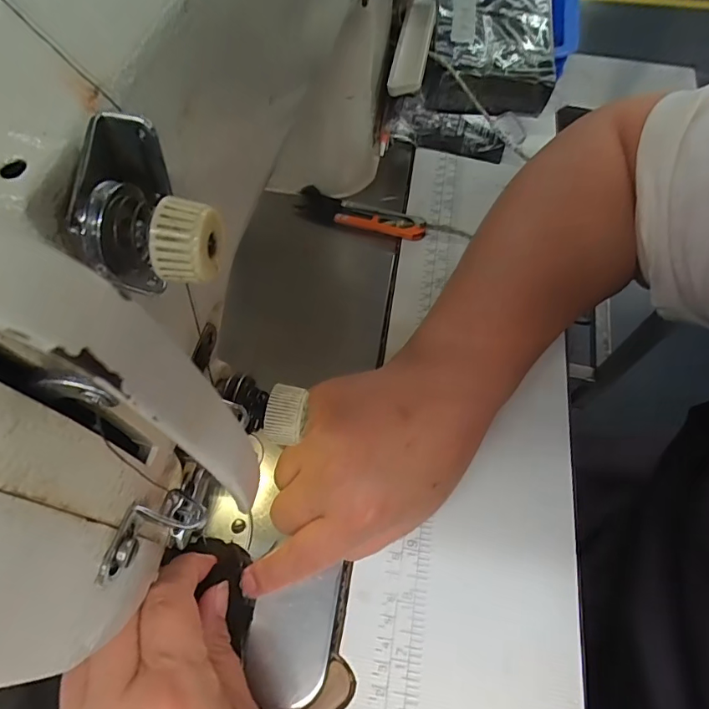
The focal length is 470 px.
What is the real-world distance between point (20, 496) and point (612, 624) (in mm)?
405

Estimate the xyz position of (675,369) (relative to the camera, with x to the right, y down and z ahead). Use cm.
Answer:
(56.8, 2.6, 83.8)

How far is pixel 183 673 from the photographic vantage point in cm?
17.3

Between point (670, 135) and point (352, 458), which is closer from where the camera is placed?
point (352, 458)

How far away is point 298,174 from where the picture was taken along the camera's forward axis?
14.01 inches

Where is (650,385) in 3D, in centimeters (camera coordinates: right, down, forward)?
(54.5, 5.8, 87.5)

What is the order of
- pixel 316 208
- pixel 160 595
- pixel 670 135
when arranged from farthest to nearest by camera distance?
pixel 316 208, pixel 670 135, pixel 160 595

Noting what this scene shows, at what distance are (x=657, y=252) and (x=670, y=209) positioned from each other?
0.91 inches

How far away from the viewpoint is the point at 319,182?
0.364 m

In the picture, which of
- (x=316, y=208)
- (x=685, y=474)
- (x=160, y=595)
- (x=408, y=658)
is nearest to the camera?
(x=160, y=595)

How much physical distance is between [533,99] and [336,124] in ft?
0.514

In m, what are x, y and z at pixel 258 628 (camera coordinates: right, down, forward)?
(-0.048, 0.137, 0.237)

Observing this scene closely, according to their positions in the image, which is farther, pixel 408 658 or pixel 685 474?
pixel 685 474

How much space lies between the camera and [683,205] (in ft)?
0.833

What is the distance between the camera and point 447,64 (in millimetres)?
347

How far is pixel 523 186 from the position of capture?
29.9cm

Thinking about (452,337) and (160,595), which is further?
(452,337)

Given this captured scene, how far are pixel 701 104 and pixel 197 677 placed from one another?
14.33 inches

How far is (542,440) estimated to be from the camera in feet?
0.939

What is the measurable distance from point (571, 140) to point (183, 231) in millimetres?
292

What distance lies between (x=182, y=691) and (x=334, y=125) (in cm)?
32.4

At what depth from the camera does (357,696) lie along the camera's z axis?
22.5cm

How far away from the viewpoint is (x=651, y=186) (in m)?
0.263
